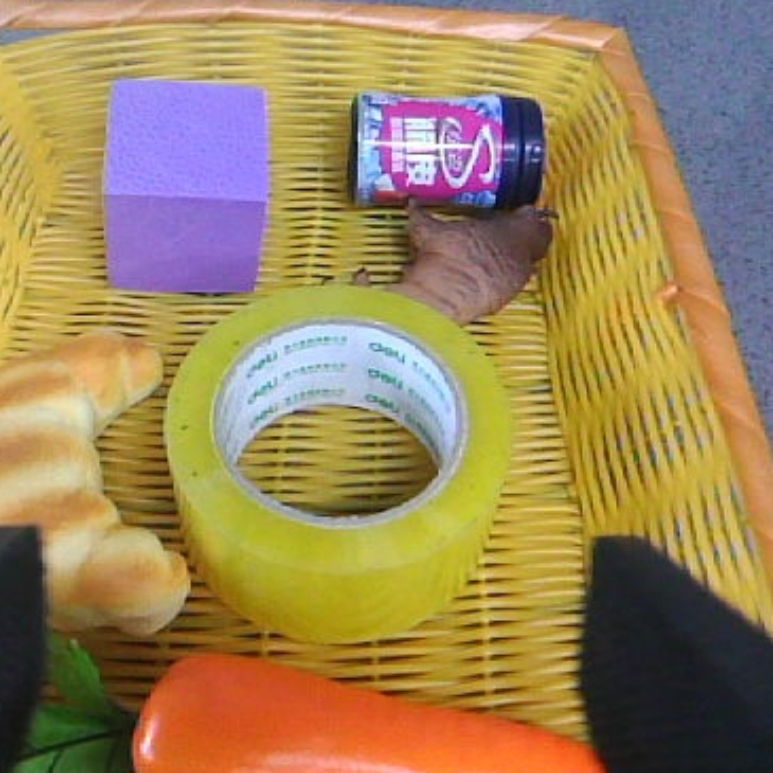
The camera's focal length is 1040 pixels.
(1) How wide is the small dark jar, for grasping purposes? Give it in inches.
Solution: ~2 in
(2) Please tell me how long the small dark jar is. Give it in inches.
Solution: ~3 in
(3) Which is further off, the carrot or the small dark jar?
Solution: the small dark jar
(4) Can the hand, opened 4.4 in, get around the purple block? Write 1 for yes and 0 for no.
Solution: 1
